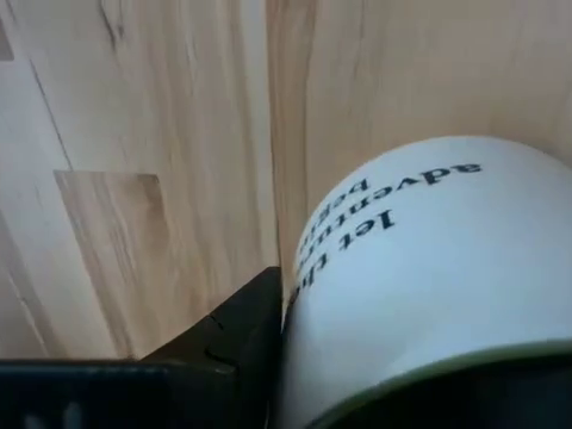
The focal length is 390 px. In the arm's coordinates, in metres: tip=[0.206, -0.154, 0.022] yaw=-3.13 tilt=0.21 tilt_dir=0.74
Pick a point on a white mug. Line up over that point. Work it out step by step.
White mug: at (472, 262)
Spot straight below the gripper: (345, 225)
Error right in the picture: about 0.023 m
Error up in the picture: about 0.034 m (measured in the arm's xy plane; from this camera angle, the point appears below the landing spot)
Picture right, in the arm's axes = (cos(yaw), sin(yaw)) = (cos(-3.13), sin(-3.13)) = (-1.000, -0.012)
Picture up, in the arm's axes = (-sin(yaw), cos(yaw)) = (0.012, -1.000)
Move = error right * picture right + error up * picture up = 0.023 * (-1.000, -0.012) + 0.034 * (0.012, -1.000) = (-0.023, -0.034) m
Target = tip + move = (0.206, -0.154) + (-0.023, -0.034) = (0.183, -0.188) m
Length of the move = sqrt((-0.023)^2 + (-0.034)^2) = 0.041 m
Lined up before moving (within 0.02 m)? 0.041 >= 0.02, so no
